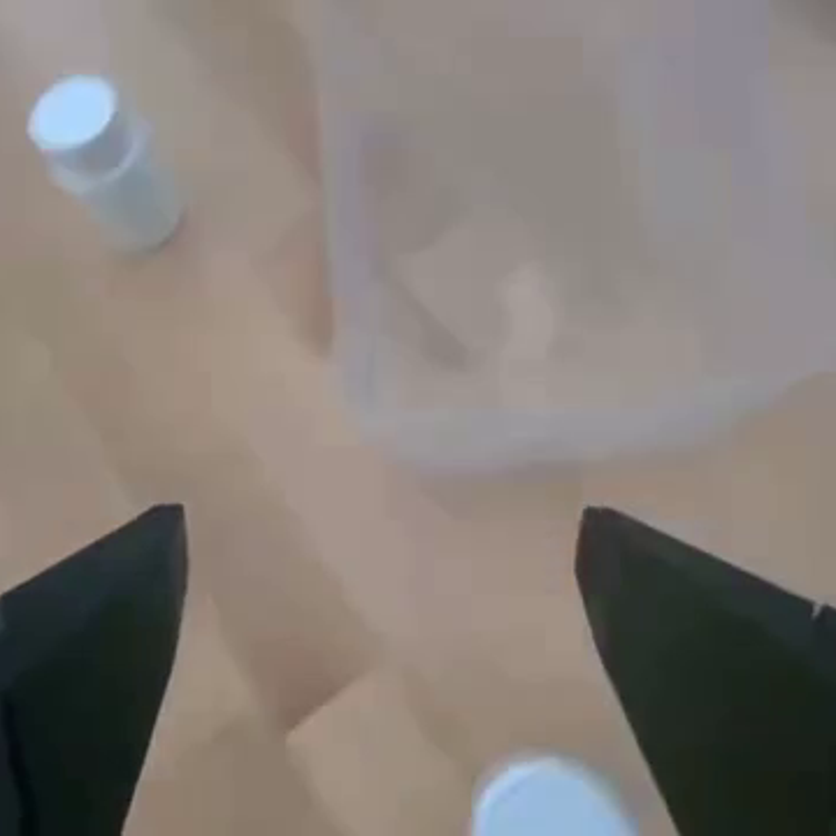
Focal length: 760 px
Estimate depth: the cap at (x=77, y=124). The camera is 28.2 cm from the cap at (x=77, y=124).
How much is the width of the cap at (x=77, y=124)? Probably around 3.4 cm.
